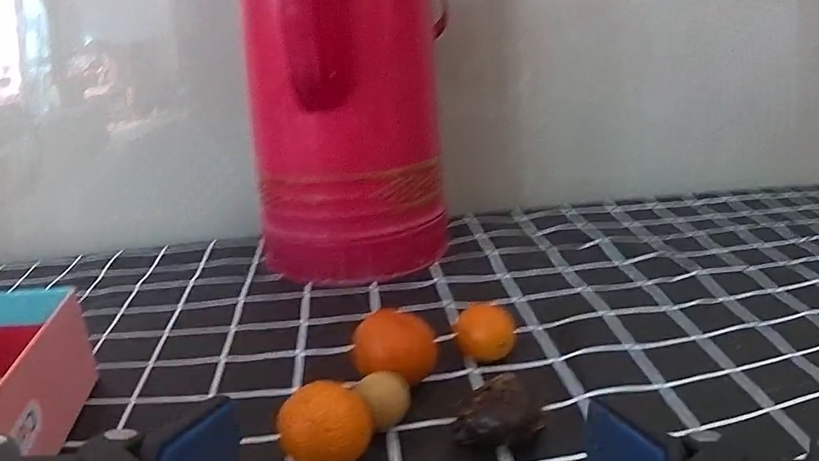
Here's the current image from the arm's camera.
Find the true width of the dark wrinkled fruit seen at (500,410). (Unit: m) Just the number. 0.035
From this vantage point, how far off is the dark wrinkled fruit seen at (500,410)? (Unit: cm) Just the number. 24.0
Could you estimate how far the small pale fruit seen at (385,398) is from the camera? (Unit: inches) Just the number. 10.0
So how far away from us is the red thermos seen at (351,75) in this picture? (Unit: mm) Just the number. 365
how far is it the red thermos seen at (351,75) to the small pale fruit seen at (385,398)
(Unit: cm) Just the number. 21.3
